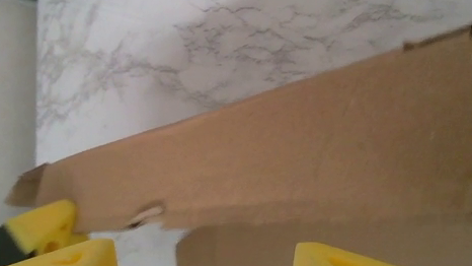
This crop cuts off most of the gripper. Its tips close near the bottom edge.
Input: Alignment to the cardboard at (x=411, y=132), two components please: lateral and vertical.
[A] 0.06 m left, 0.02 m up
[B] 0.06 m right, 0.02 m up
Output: B
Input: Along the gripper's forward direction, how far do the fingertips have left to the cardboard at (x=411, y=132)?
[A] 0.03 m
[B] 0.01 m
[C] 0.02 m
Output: A
